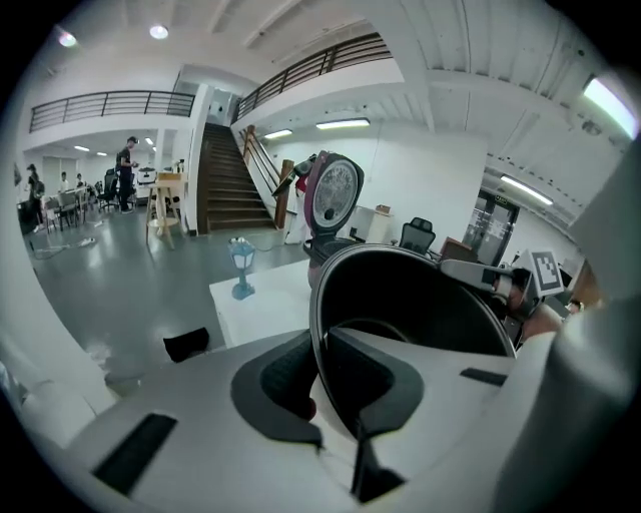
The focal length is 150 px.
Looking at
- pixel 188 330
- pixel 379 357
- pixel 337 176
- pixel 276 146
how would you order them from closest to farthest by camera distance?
pixel 379 357, pixel 337 176, pixel 188 330, pixel 276 146

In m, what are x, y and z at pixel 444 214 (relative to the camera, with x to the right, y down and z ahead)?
(2.004, -0.659, 2.012)

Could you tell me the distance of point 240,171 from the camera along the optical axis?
2962 millimetres

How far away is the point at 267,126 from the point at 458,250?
500.8cm

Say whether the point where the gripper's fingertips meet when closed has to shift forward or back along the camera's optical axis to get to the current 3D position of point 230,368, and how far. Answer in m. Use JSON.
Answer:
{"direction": "back", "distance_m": 0.057}

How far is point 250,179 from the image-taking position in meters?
3.047

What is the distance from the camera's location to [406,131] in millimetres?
2033

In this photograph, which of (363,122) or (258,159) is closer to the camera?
(363,122)

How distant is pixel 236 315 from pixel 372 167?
3.119m

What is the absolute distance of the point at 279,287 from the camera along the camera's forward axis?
519mm

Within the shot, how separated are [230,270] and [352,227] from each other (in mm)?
2163

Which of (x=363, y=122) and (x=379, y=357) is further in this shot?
(x=363, y=122)

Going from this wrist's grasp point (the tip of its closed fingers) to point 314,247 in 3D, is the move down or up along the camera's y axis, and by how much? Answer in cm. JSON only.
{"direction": "up", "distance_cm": 7.5}

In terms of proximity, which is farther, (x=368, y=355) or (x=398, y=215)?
(x=398, y=215)

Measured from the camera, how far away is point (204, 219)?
1.743m

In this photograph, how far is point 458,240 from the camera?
194.6 centimetres

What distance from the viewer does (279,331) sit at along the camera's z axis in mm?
355

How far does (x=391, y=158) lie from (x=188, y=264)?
3366 millimetres

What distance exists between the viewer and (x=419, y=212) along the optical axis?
2260 millimetres

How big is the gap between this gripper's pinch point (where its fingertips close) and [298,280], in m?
0.487

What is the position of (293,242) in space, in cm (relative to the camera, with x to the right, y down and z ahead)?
(-42.3, -19.2, 231.3)

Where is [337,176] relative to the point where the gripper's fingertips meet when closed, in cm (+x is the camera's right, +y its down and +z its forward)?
(4.2, -30.1, 33.1)

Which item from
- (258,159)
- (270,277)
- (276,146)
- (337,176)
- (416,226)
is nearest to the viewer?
(337,176)

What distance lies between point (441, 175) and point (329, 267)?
9.649 ft

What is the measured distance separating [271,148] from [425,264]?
5486 mm

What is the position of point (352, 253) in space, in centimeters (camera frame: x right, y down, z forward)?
(3.0, -0.1, 14.3)

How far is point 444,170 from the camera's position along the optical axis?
6.076 ft
